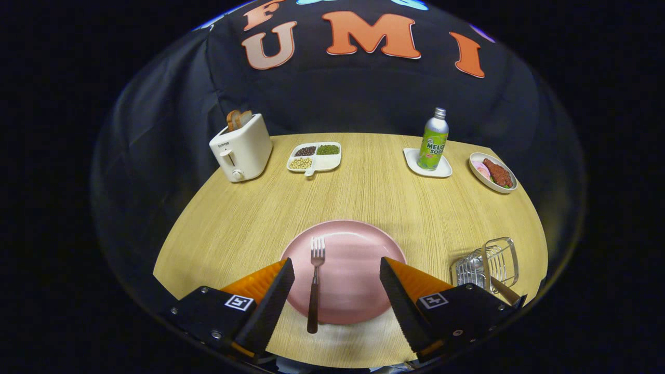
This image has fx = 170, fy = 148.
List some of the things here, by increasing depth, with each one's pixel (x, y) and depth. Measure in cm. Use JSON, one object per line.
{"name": "pink plate", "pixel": [351, 291], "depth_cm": 21.9}
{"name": "fork with brown handle", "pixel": [318, 244], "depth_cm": 28.5}
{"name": "green soda bottle", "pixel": [436, 130], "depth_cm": 32.3}
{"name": "white toaster", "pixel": [242, 154], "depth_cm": 38.4}
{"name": "bread slice", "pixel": [232, 117], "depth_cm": 38.8}
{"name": "white divided dish", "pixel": [443, 169], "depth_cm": 41.3}
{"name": "white divided dish", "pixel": [320, 163], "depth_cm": 46.2}

